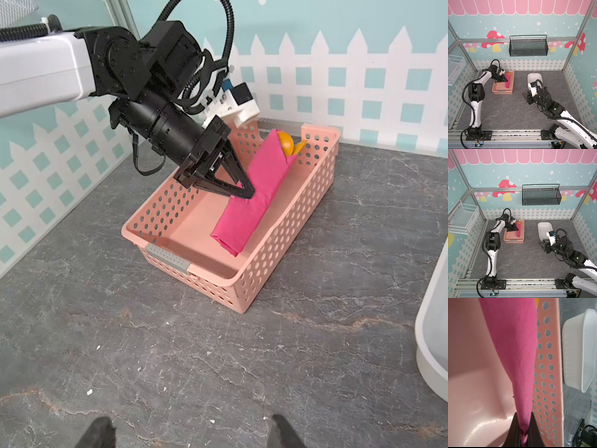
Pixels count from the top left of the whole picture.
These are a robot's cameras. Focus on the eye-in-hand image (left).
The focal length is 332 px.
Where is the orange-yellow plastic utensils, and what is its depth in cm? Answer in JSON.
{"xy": [287, 144], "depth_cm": 49.5}
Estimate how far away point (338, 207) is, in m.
0.502
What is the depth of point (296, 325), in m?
0.409
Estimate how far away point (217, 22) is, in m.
0.635
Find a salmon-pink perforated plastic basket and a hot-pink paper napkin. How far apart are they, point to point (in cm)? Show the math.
Salmon-pink perforated plastic basket: pixel (268, 270), depth ≈ 44.6 cm
Hot-pink paper napkin: pixel (248, 207), depth ≈ 46.5 cm
Offset in the image plane ≈ 8.6 cm
Depth offset = 46.5 - 44.6 = 1.9 cm
Straight-line distance = √(offset in the image plane² + depth offset²) = √(8.6² + 1.9²) = 8.8 cm
